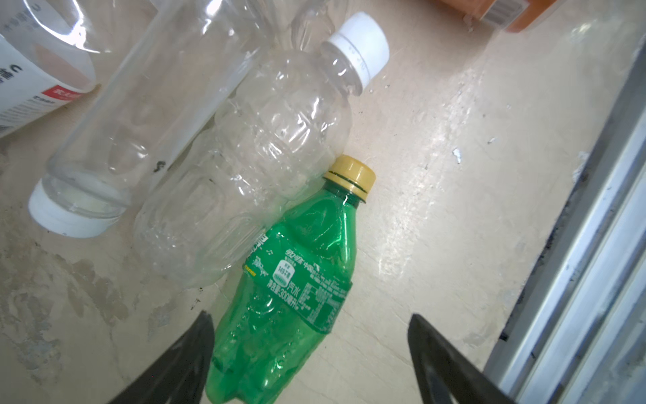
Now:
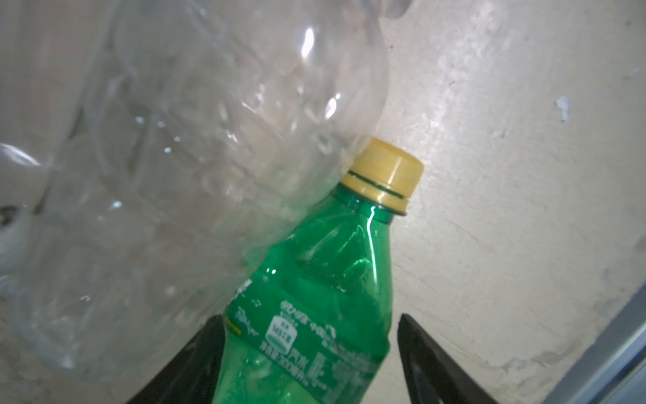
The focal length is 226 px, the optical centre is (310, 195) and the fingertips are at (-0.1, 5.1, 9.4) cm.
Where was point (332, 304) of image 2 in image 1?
[318, 252]
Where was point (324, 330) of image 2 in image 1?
[312, 267]
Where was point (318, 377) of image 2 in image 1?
[305, 301]
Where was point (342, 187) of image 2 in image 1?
[329, 181]
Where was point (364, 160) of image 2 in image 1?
[341, 166]
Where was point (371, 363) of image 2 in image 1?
[340, 288]
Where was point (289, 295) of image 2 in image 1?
[292, 246]
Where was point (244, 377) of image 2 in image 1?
[252, 310]
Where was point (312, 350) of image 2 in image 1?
[303, 281]
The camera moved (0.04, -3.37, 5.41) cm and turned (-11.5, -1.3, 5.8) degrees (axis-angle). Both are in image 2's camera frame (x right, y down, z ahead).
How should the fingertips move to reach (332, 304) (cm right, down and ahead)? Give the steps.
In image 1: (318, 252)
Lens distortion: small
Without the rotation = (318, 252) rotated by (11.5, 1.3, -5.8) degrees = (326, 204)
Disparity in y = 204 − 304 = -100 px
Pixels from centre = 204 − 195 = 9 px
Depth = (focal length × move down − pixels from centre × move ahead) / disparity = (226 × (-3.37) − 9 × 5.41) / (-100) = (-761.62 − 48.69) / (-100) = -810.31 / (-100) = 8.1 cm
Right of the camera ≈ 0.8 cm
Down from the camera ≈ 3.7 cm
From the fingertips = (right, down, depth) − fingertips = (0.8, 3.7, 8.1) − (-0.1, 5.1, 9.4) = (0.9, -1.4, -1.3) cm
Would closing now pinch that exact spot? no
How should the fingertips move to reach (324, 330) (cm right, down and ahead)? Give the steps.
In image 1: (312, 267)
Lens distortion: small
Without the rotation = (312, 267) rotated by (11.5, 1.3, -5.8) degrees = (322, 219)
Disparity in y = 219 − 330 = -111 px
Pixels from centre = 219 − 195 = 24 px
Depth = (focal length × move down − pixels from centre × move ahead) / disparity = (226 × (-3.37) − 24 × 5.41) / (-111) = (-761.62 − 129.84) / (-111) = -891.46 / (-111) = 8.0 cm
Right of the camera ≈ 0.5 cm
Down from the camera ≈ 4.5 cm
From the fingertips = (right, down, depth) − fingertips = (0.5, 4.5, 8.0) − (-0.1, 5.1, 9.4) = (0.6, -0.6, -1.4) cm
Would closing now pinch that exact spot? maybe
